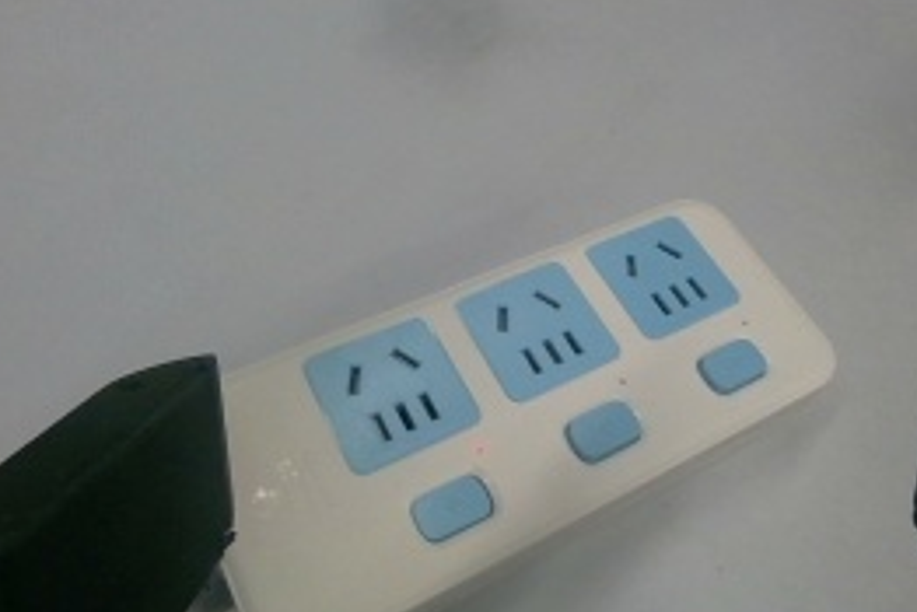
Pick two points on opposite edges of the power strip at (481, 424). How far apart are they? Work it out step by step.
True span ≈ 6.8 cm
Opposite edges: (415, 304), (544, 536)
Span in the image = √((544 - 415)² + (536 - 304)²) = 265 px
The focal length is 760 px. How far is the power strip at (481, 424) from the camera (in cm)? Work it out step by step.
Depth = focal length · true span / span in the image = 760 · 6.8 / 265 = 19.5 cm
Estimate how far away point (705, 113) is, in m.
0.296
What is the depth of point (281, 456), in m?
0.176
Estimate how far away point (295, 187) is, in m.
0.253
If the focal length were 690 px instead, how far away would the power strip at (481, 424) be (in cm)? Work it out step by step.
Depth = focal length · true span / span in the image = 690 · 6.8 / 265 = 17.7 cm
